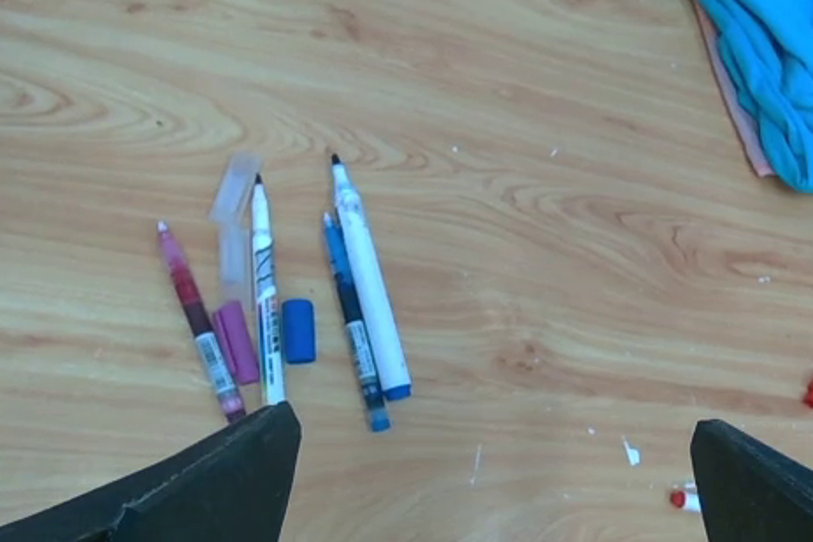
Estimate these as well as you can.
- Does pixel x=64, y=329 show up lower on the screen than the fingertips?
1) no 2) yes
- 1
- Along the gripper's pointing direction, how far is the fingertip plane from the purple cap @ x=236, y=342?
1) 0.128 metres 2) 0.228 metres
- 1
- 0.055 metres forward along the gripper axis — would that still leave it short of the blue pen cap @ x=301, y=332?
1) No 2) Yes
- 2
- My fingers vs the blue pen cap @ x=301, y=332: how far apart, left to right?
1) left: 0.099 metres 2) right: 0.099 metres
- 1
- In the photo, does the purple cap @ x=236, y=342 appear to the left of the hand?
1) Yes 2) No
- 1
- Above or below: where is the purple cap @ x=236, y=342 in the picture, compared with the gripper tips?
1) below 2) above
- 2
